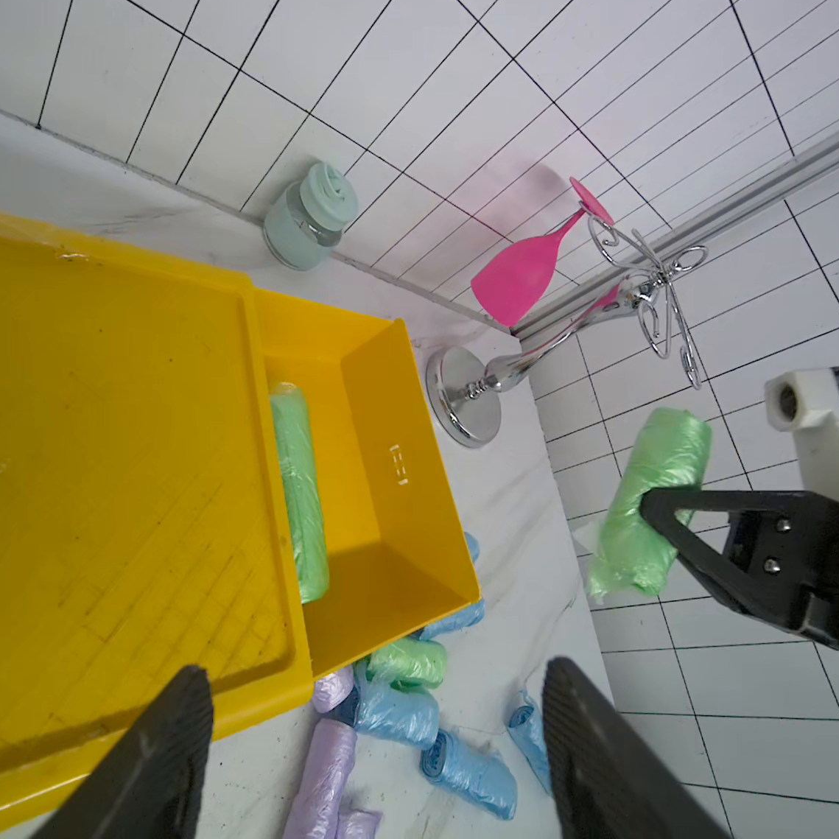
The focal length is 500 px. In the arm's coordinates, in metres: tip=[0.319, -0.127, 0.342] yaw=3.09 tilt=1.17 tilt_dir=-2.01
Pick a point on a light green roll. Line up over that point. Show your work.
Light green roll: pixel (638, 546)
Going straight down, the gripper lands at: (150, 696)
Offset right in the image ≈ 0.234 m
Offset up in the image ≈ 0.074 m
Image right, in the arm's axes = (cos(yaw), sin(yaw)) = (cos(3.09), sin(3.09)) = (-0.999, 0.052)
Image up, in the arm's axes = (-sin(yaw), cos(yaw)) = (-0.052, -0.999)
Move = offset right × image right + offset up × image up = 0.234 × (-0.999, 0.052) + 0.074 × (-0.052, -0.999) = (-0.238, -0.062) m
Target = tip + move = (0.319, -0.127) + (-0.238, -0.062) = (0.081, -0.189) m
Length of the move = √((-0.238)² + (-0.062)²) = 0.246 m
Lined up before moving (within 0.02 m)? 0.246 ≥ 0.02, so no
